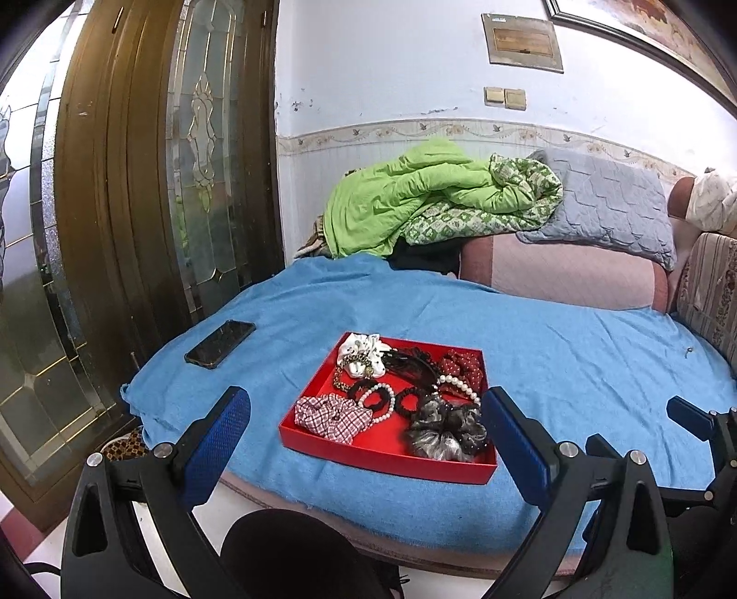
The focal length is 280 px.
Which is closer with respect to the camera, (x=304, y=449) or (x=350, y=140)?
(x=304, y=449)

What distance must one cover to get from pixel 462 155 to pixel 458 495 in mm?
979

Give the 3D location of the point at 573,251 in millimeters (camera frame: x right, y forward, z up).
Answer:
(642, 695, 174)

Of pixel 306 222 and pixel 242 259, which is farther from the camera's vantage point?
pixel 306 222

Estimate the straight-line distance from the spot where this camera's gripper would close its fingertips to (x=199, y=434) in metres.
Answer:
0.079

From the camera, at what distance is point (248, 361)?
45.2cm

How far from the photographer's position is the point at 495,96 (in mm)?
797

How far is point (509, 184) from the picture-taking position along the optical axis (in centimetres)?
73.6

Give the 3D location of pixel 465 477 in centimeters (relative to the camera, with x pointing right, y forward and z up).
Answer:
(10.2, 24.0, -17.4)

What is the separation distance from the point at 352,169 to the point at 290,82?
2.059ft

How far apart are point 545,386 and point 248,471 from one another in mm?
449

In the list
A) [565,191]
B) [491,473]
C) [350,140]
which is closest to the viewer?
[491,473]

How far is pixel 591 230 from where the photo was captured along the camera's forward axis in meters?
0.647

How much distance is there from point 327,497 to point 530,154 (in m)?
1.197

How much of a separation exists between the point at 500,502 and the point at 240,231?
4.046 ft

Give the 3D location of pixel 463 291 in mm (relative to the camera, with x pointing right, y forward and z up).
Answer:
(272, 762, 46)

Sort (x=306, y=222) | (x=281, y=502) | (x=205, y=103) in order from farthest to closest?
(x=306, y=222), (x=205, y=103), (x=281, y=502)

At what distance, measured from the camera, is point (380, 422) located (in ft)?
1.091

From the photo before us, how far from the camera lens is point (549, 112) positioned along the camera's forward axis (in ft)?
2.399

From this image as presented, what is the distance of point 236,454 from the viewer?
0.293 metres

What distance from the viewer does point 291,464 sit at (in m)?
0.281

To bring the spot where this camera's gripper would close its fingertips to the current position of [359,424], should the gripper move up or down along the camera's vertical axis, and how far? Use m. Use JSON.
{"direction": "down", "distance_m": 0.095}

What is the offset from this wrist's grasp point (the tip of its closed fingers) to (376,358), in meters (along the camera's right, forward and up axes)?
(0.016, 0.296, -0.042)

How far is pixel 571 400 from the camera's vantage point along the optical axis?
0.340m

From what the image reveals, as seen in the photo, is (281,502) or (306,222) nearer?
(281,502)

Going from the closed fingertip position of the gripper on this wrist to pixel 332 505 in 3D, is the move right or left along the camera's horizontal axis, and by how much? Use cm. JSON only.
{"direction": "left", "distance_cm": 3.5}

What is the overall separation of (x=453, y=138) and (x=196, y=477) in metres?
1.204
